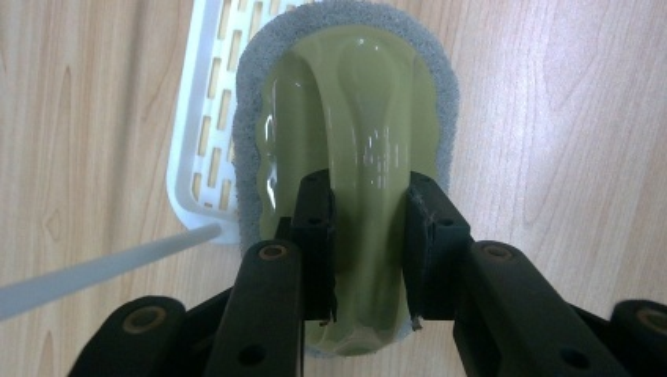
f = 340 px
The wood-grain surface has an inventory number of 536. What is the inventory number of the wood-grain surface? Its inventory number is 536.
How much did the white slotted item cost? I can't tell its price from the photo.
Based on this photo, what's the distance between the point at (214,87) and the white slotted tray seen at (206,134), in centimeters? Roughly 2.6 cm in a straight line.
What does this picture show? A black gripper holds a green-handled scrubbing sponge over a light wood-grain surface, with a white slotted item beside it.
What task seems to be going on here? Gripping a scrubbing brush
